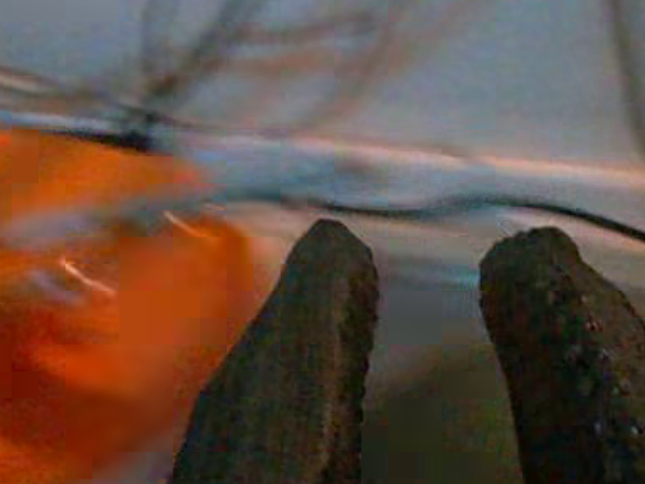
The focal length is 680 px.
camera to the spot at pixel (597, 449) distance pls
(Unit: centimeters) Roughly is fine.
7 centimeters.
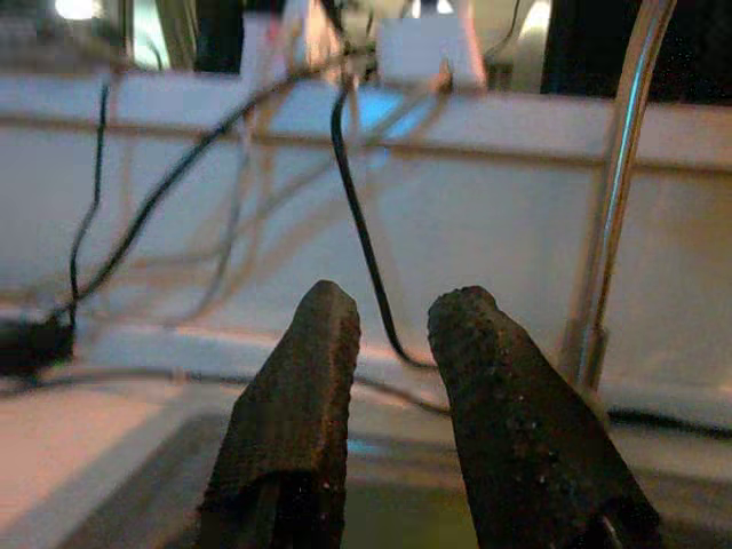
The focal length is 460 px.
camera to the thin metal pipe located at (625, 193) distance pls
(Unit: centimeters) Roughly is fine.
29 centimeters.
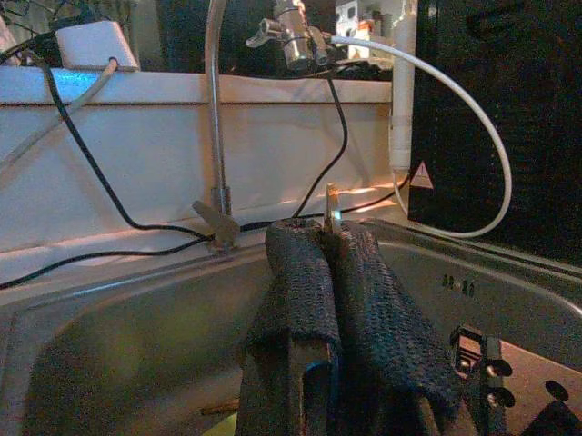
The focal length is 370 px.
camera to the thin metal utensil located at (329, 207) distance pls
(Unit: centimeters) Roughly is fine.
10 centimeters.
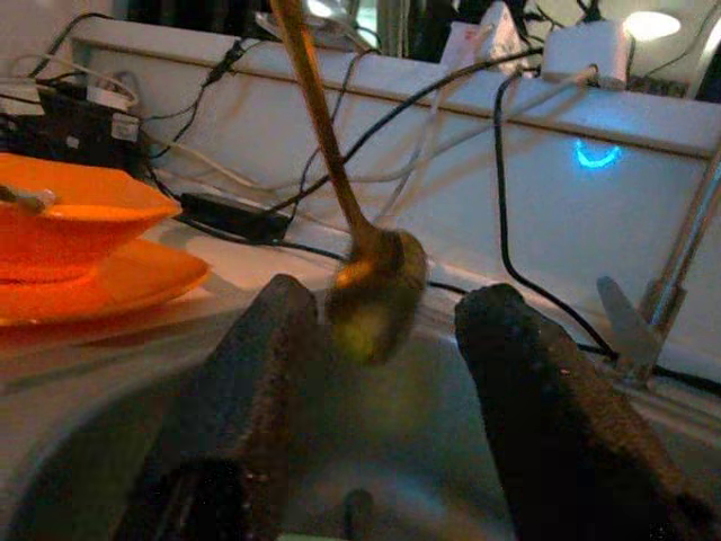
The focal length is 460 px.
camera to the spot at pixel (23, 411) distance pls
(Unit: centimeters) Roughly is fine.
18 centimeters.
